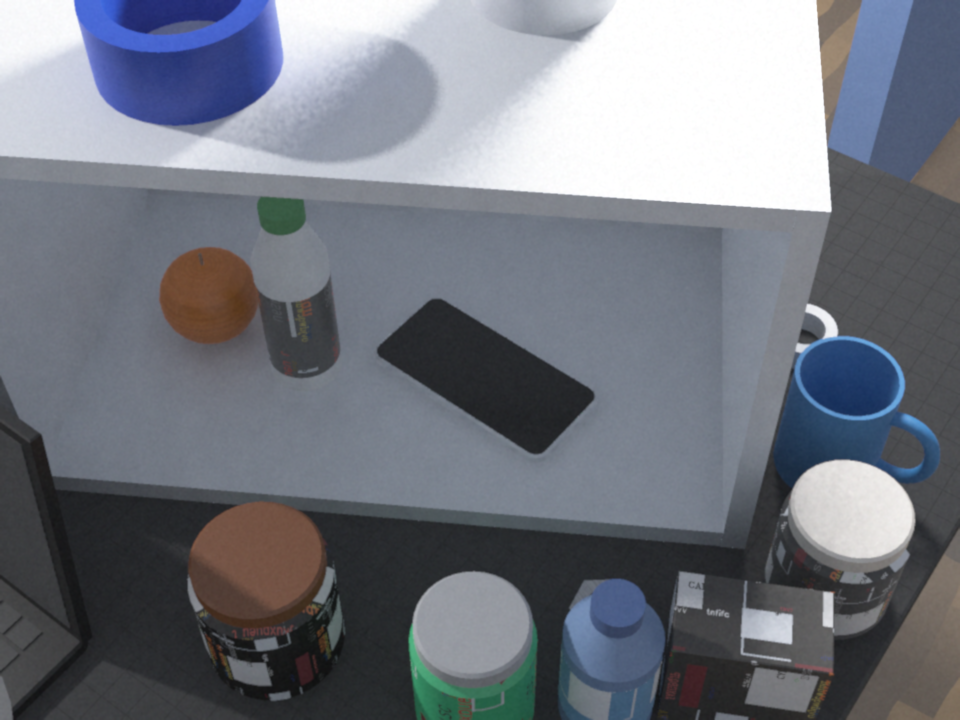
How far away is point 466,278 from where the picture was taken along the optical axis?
1067 mm

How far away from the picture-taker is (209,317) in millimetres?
983

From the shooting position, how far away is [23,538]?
0.83 meters

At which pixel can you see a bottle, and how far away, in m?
(610, 655), 0.773 m

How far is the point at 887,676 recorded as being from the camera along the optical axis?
1611 millimetres

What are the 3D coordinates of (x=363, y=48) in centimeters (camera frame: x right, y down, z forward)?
(-6.5, -17.3, 77.6)

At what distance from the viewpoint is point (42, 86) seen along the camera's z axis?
75.8 centimetres

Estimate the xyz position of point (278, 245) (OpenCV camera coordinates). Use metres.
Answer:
(-0.129, -0.074, 0.899)

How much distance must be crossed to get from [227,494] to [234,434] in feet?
0.15

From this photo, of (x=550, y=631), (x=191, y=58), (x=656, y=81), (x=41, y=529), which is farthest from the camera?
(x=550, y=631)

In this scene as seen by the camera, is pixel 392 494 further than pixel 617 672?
Yes

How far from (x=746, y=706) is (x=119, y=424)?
0.47 m

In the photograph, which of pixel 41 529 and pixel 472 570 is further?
pixel 472 570

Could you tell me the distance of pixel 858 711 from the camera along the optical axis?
1.58m

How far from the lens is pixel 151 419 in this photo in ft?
3.23

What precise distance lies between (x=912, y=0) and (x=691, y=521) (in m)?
0.96

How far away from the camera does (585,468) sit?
954mm

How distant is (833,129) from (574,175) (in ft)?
3.98
